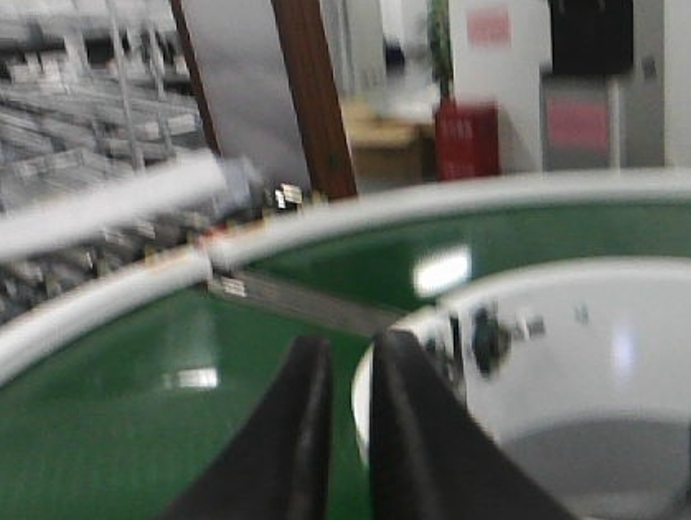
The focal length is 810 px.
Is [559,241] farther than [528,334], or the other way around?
[559,241]

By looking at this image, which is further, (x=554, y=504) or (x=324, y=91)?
(x=324, y=91)

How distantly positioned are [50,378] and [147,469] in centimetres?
29.6

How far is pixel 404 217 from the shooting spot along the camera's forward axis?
163.0cm

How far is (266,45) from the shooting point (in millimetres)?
1992

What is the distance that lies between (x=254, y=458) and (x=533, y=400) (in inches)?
44.93

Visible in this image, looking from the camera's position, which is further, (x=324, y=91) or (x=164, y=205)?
(x=324, y=91)

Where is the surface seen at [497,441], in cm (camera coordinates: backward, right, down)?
(-111.4, 20.2, 24.1)

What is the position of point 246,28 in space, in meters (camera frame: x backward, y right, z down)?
(-2.024, -0.253, -0.587)

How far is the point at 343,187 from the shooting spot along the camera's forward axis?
6.897 feet

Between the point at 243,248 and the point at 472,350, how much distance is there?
1.749ft

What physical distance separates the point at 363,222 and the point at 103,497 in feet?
2.864

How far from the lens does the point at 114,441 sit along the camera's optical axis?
0.935 meters

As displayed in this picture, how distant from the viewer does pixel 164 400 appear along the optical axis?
101.2 cm

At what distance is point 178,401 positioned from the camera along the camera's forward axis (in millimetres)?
1004

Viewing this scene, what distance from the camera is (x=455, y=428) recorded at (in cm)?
9.0

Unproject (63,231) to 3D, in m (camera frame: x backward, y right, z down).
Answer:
(-1.756, -0.607, -0.061)

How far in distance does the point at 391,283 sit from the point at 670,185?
65.6cm

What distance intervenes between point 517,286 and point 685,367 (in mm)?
252

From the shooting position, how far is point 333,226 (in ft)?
5.178

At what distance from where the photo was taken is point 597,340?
1.166m

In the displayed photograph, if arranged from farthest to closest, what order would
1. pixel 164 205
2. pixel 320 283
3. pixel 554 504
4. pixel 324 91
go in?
pixel 324 91
pixel 164 205
pixel 320 283
pixel 554 504

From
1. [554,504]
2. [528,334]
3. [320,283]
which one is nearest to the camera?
[554,504]
